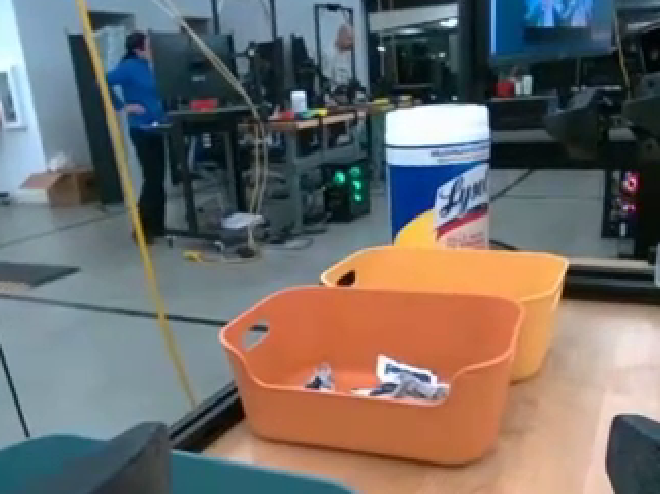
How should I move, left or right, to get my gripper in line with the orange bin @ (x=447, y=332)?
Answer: Pretty sure it's right.
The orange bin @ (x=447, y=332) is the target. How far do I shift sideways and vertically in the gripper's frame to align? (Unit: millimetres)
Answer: The gripper should go 89 millimetres to the right and 132 millimetres down.
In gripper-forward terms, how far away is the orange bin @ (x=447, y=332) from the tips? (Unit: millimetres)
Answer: I'd say 407 millimetres.
